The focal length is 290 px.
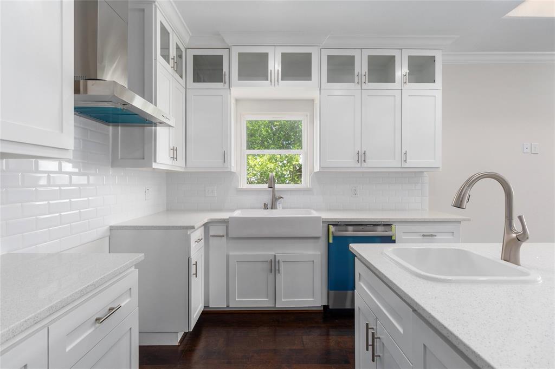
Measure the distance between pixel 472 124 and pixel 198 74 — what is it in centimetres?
293

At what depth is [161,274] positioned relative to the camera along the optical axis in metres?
2.09

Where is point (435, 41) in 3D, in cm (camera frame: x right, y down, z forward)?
(150, -136, 280)

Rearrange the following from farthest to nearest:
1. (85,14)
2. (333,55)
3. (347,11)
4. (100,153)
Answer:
1. (333,55)
2. (347,11)
3. (100,153)
4. (85,14)

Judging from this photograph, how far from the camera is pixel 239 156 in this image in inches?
130

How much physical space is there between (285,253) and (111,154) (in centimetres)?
156

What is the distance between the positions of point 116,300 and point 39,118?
69 centimetres

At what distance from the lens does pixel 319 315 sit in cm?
260

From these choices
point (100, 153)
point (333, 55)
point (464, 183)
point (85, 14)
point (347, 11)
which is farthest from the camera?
point (333, 55)

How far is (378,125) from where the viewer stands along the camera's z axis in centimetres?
285

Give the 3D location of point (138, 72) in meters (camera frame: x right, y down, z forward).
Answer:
(-0.99, -0.80, 2.10)

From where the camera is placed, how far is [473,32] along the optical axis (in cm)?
273

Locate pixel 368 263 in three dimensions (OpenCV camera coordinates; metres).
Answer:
(0.36, 0.31, 1.16)

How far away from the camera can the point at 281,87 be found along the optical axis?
2.78 m

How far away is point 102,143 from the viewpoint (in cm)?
201

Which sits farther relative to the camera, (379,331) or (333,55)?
(333,55)

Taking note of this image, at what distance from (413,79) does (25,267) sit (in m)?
3.16

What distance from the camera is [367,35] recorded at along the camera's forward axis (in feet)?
9.00

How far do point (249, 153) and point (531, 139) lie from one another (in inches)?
122

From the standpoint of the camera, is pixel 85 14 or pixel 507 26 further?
pixel 507 26

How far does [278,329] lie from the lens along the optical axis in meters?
2.36

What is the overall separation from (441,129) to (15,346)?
3.32m

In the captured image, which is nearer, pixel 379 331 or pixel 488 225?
pixel 379 331
